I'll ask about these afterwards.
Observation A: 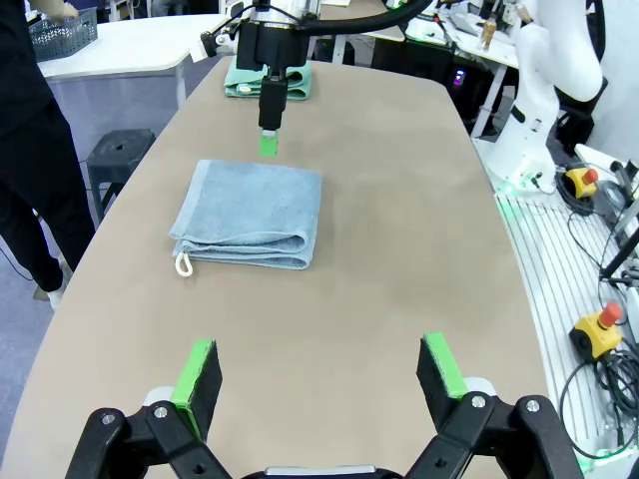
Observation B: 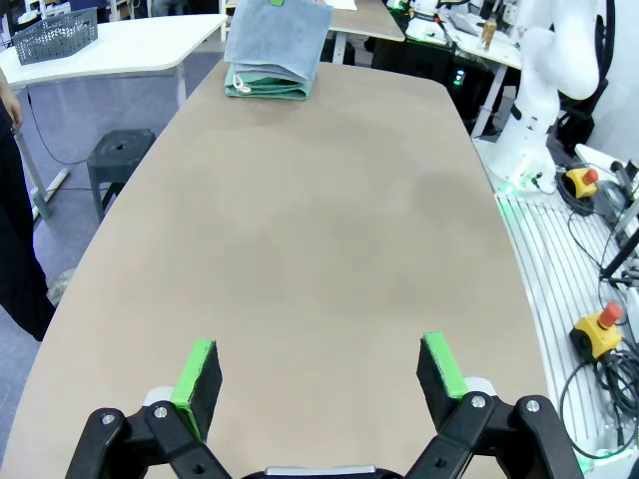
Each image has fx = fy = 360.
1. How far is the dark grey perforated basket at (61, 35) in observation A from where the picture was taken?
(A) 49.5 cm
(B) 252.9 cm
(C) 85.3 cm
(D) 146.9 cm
C
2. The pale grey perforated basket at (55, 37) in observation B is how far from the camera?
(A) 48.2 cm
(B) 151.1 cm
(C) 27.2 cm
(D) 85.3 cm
D
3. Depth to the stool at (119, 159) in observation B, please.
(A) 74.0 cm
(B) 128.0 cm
B
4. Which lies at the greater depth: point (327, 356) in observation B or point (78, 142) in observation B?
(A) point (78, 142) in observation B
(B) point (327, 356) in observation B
A
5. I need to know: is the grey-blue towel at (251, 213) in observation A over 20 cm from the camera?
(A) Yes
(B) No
A
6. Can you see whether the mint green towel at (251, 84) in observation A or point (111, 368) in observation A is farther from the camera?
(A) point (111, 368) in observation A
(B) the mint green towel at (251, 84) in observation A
B
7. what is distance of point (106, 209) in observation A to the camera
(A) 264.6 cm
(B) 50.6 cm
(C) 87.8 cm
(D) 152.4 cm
D
